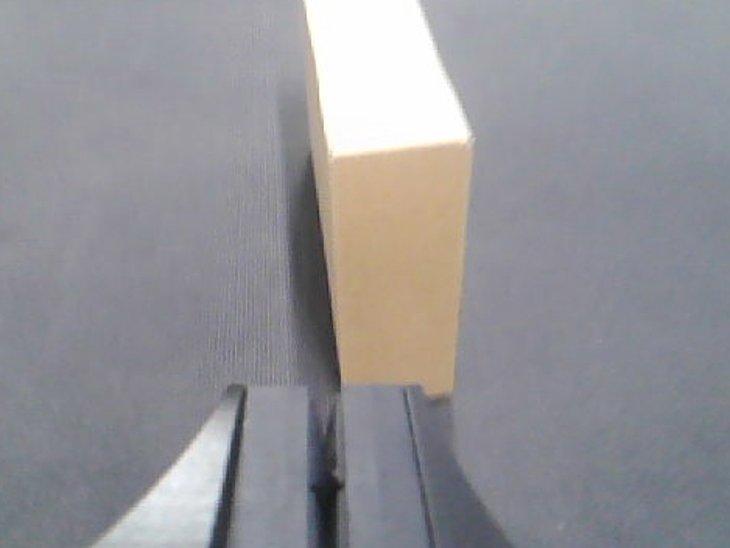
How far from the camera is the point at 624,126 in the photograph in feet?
1.88

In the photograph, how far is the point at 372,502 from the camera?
0.318 feet

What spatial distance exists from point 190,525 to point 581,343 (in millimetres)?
350

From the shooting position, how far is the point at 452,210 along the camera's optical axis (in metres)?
0.31

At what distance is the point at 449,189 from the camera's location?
0.981ft

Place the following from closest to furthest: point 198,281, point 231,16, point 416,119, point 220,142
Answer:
point 416,119 < point 198,281 < point 220,142 < point 231,16

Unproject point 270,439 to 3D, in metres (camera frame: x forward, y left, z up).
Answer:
(0.109, 0.013, -0.023)

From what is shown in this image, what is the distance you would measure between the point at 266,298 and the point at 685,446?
0.22 m

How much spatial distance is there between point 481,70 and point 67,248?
1.171 feet

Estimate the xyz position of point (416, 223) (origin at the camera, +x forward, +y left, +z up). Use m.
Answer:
(0.308, -0.021, 0.020)

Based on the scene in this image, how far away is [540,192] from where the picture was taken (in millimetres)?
512

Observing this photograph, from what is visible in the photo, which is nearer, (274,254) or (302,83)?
(274,254)

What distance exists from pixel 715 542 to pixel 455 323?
0.447ft

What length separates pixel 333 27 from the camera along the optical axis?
35.1 cm

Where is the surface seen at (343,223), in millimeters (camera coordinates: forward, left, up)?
(304, 8, 20)

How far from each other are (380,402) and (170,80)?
21.19 inches

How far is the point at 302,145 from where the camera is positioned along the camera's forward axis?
54.0 centimetres

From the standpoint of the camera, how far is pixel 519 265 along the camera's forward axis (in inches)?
18.06

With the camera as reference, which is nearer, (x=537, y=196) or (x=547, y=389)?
(x=547, y=389)

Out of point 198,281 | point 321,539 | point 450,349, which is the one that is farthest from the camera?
point 198,281

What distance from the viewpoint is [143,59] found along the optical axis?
623 millimetres

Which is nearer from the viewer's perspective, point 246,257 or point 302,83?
point 246,257

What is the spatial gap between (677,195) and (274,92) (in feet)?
0.97
